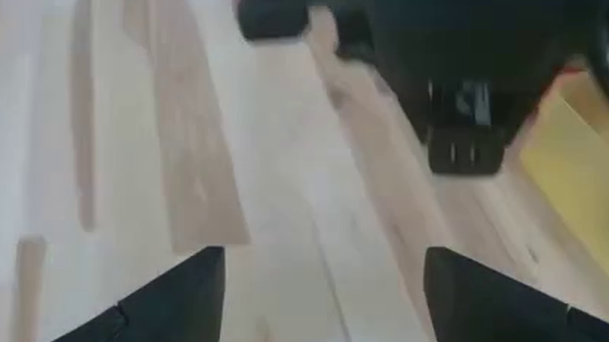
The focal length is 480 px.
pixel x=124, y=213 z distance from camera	295 mm.
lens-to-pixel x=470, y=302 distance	86 mm.
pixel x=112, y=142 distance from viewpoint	327 mm.
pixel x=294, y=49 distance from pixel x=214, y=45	68 mm.
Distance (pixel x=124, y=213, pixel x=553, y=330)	271 mm.
